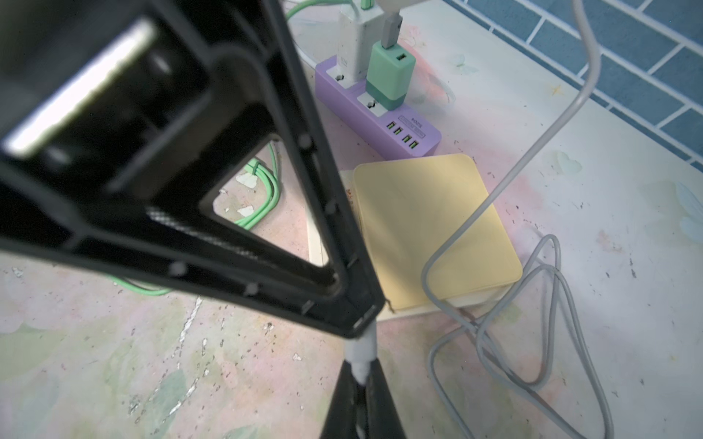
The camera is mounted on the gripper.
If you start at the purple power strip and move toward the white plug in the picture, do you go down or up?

up

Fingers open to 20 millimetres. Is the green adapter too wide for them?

yes

